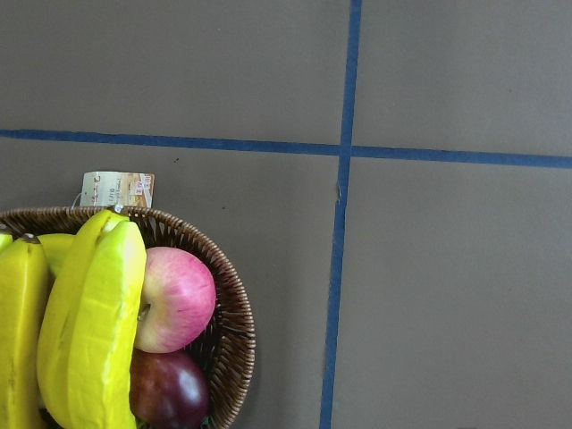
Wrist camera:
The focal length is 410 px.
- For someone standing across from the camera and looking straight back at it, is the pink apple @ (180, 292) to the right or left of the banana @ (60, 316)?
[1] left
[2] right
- [1] left
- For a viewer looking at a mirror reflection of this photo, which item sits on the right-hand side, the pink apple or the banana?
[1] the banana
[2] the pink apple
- [1] the banana
